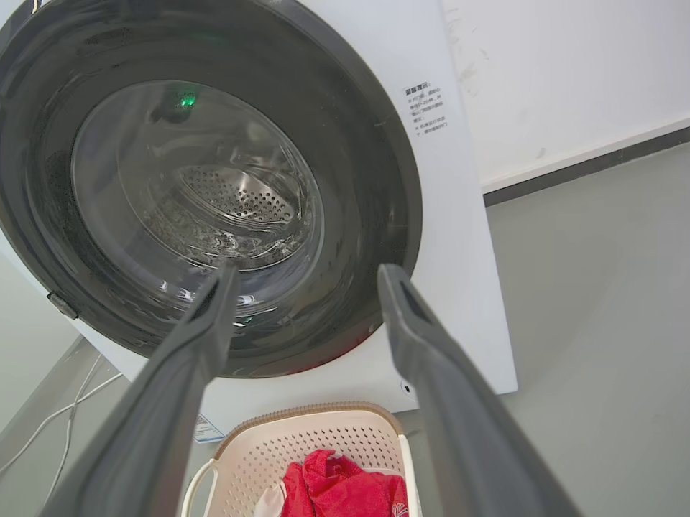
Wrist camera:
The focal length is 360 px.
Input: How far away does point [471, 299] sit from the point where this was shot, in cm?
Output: About 48.3 cm from the camera.
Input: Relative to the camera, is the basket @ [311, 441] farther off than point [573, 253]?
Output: nope
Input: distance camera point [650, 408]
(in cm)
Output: About 53.4 cm.
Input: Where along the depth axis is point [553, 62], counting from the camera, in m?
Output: 0.849 m or so.
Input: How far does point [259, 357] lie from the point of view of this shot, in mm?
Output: Estimated at 492 mm.
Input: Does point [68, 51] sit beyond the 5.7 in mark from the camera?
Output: yep
